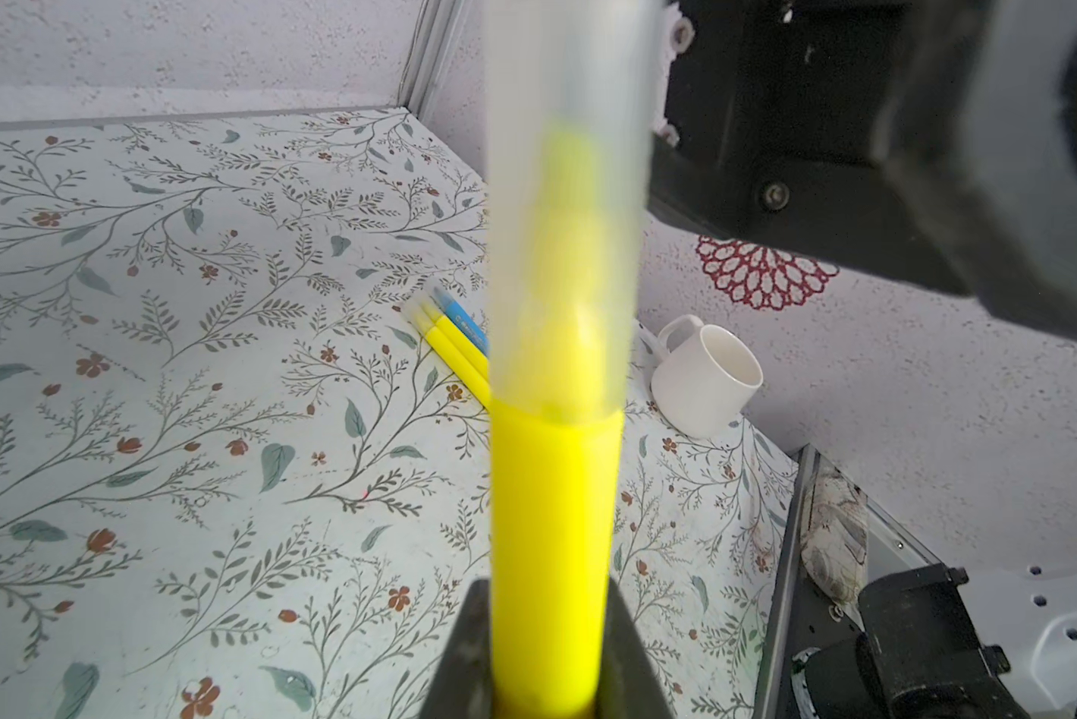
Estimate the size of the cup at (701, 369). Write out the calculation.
Real size ≈ 12.1 cm
Edges: (664, 416), (730, 333)
Apparent size = √((730 − 664)² + (416 − 333)²) = 106 px
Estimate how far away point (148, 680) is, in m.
0.236
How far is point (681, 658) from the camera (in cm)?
37.3
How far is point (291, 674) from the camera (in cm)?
26.2
